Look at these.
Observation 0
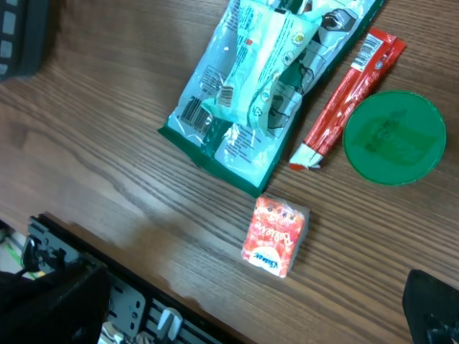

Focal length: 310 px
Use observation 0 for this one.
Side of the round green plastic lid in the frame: right.
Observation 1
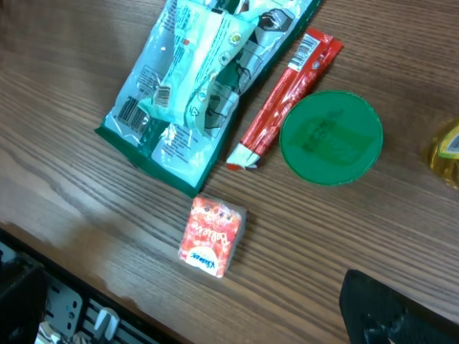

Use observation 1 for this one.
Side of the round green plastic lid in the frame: right.
